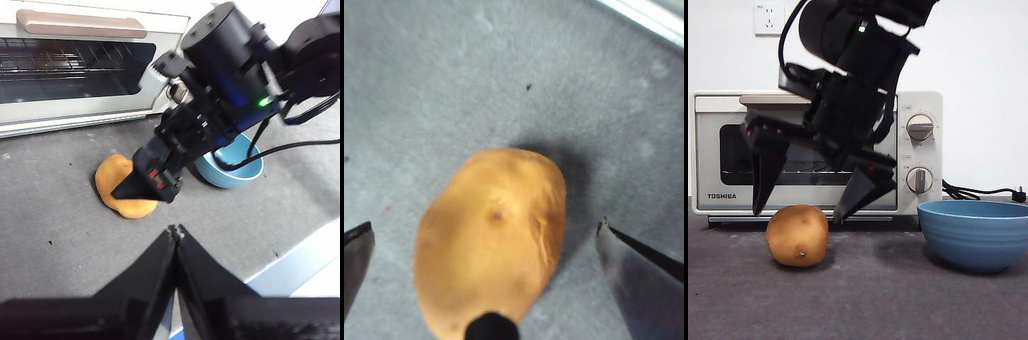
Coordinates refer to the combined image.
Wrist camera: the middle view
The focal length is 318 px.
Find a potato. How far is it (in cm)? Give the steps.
Pixel: (491, 237)
Edge pixels: (416, 241), (561, 246)
Apparent size = √((561 − 416)² + (246 − 241)²) = 145 px
True size ≈ 6.2 cm
Distance from the camera = focal length × true size / apparent size = 318 × 6.2 / 145 = 13.6 cm
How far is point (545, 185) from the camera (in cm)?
13.1
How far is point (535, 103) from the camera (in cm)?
18.3
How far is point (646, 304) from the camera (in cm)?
10.0
